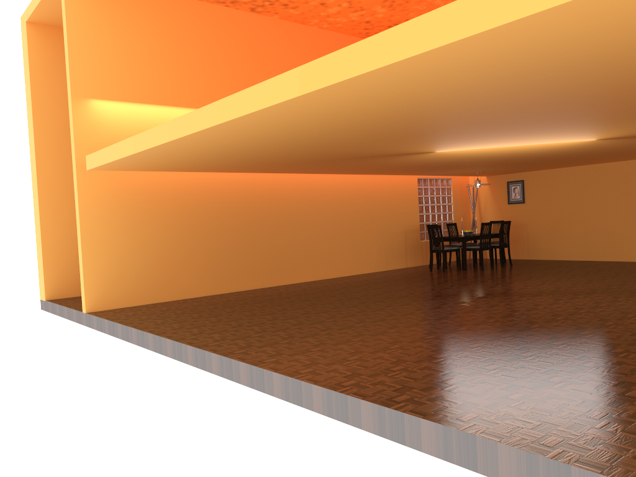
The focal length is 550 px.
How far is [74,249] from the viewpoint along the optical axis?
8.64 m

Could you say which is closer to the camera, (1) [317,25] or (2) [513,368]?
(2) [513,368]

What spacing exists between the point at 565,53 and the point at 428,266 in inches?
314

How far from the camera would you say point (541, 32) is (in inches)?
91.2

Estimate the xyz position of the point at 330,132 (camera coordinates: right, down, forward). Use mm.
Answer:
(107, -891, 4637)

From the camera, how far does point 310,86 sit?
3.14 meters

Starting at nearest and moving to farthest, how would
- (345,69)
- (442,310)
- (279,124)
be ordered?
(345,69), (279,124), (442,310)

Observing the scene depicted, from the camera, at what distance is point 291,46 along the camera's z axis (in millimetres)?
8835

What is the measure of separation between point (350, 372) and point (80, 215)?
4664 mm

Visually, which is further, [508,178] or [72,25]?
[508,178]

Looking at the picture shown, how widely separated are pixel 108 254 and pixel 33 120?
9.44 feet

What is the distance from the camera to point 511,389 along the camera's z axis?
3002mm

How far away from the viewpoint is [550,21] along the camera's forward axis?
7.16 feet

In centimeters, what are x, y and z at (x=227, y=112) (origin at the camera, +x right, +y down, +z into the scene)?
(-64, -89, 388)

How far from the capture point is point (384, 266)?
399 inches

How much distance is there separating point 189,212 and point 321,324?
330 centimetres

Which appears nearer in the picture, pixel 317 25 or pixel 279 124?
pixel 279 124

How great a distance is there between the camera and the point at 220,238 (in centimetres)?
798

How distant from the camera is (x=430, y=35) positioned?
247cm

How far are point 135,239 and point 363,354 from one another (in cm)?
432

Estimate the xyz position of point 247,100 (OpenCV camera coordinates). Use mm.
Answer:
(-469, -916, 3665)

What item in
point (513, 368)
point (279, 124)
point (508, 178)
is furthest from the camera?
point (508, 178)

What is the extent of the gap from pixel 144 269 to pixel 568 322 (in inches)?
202
